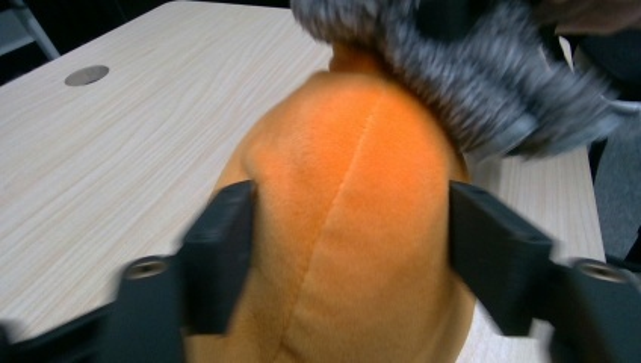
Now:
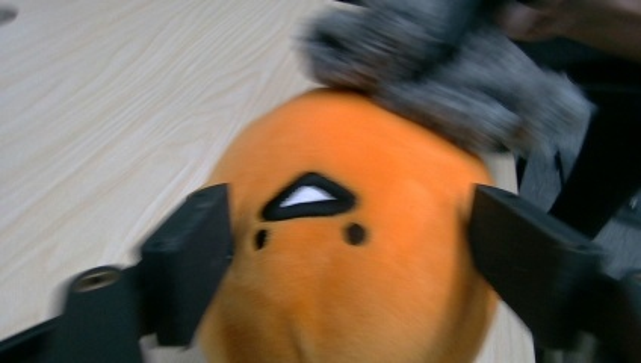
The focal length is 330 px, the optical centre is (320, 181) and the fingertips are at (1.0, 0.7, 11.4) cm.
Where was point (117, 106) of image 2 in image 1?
[187, 142]
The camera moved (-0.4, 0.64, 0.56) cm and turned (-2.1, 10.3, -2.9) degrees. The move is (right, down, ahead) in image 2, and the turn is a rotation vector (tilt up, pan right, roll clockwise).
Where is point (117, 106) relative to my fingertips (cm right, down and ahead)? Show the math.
In image 1: (187, 142)
Lens distortion: small
With the camera's turn undone = (187, 142) rotated by (2.1, -10.3, 2.9) degrees = (114, 116)
Disparity in y = 116 - 106 = 10 px
Pixels from centre = 116 - 181 = -65 px
Depth = (focal length * move down - pixels from centre * move ahead) / disparity = (330 * 0.64 - (-65) * 0.56) / 10 = (211.2 - (-36.4)) / 10 = 247.6 / 10 = 24.8 cm
Right of the camera: about -15.5 cm
Down from the camera: about -5.7 cm
From the fingertips = (right, down, depth) - fingertips = (-15.5, -5.7, 24.8) - (1.0, 0.7, 11.4) = (-16.5, -6.4, 13.4) cm
Between the fingers? no
